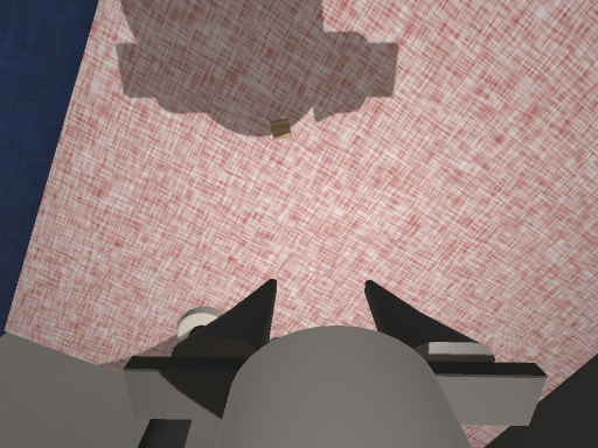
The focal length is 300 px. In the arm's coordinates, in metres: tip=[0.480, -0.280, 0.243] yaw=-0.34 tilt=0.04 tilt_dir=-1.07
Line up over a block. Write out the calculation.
Block: pixel (280, 128)
Spot straight below the gripper: (304, 174)
Gap right in the image: about -0.031 m
Gap up in the image: about 0.062 m
Image right, in the arm's axes = (cos(yaw), sin(yaw)) = (cos(-0.34), sin(-0.34)) = (0.943, -0.333)
Image up, in the arm's axes = (-sin(yaw), cos(yaw)) = (0.333, 0.943)
Move = gap right * image right + gap up * image up = -0.031 * (0.943, -0.333) + 0.062 * (0.333, 0.943) = (-0.009, 0.069) m
Goal = tip + move = (0.480, -0.280) + (-0.009, 0.069) = (0.471, -0.211) m
Length of the move = sqrt((-0.009)^2 + 0.069^2) = 0.070 m
Lined up before the move (within 0.02 m)? 0.070 >= 0.02, so no
